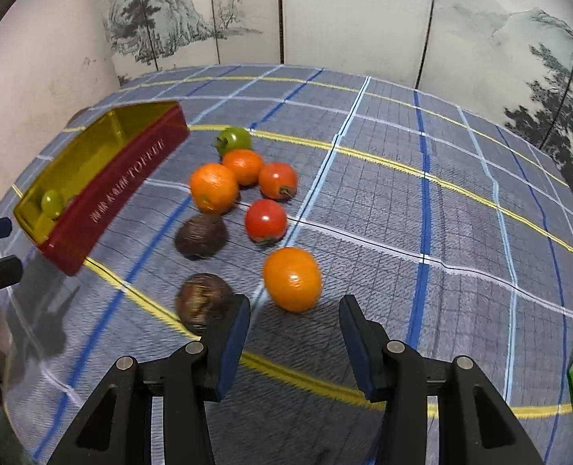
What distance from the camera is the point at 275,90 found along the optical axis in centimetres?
36.9

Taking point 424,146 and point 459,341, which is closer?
point 459,341

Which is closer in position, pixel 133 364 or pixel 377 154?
pixel 133 364

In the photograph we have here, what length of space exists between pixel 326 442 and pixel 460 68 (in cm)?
91.3

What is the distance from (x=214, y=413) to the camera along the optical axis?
110 mm

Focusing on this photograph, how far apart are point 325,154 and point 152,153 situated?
0.629ft

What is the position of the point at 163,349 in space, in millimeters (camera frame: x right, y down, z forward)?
(-83, 77, 133)

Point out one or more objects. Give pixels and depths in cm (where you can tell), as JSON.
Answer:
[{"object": "blue checked cloth", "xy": [454, 207], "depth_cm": 19.9}, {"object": "green fruit", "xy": [52, 203]}, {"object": "green tomato", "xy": [235, 139], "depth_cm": 22.0}]

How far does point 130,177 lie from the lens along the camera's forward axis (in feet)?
0.699

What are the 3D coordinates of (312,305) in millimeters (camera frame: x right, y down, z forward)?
(15, 43, 138)

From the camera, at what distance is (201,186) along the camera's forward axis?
17.6 centimetres

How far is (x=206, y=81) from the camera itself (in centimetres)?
43.5

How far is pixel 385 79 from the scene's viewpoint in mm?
667

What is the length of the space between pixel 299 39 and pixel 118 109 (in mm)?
688

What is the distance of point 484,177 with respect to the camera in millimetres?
231

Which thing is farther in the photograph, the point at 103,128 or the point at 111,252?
the point at 103,128

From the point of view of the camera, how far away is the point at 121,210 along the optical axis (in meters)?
0.211

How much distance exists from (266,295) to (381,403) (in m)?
0.102
